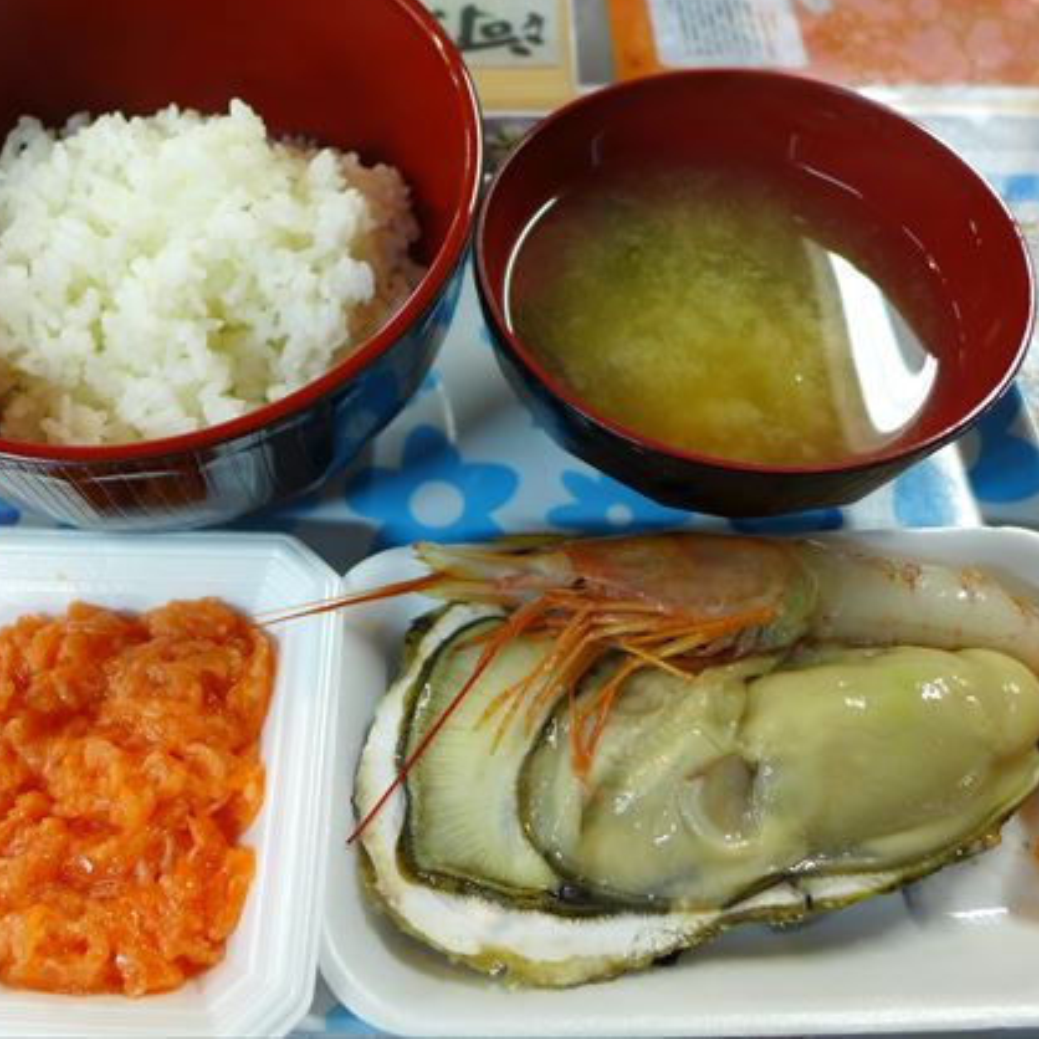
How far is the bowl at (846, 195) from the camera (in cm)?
25.4
